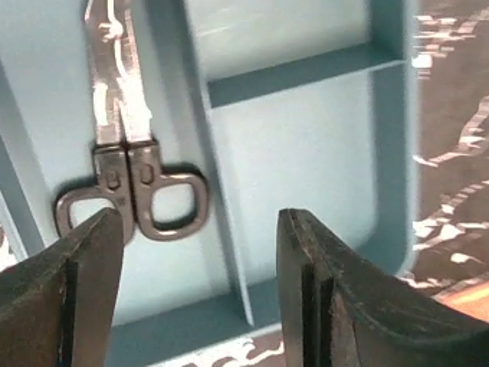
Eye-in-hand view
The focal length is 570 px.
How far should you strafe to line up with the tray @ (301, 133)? right: 3.9 centimeters
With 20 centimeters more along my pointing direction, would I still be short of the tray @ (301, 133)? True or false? false
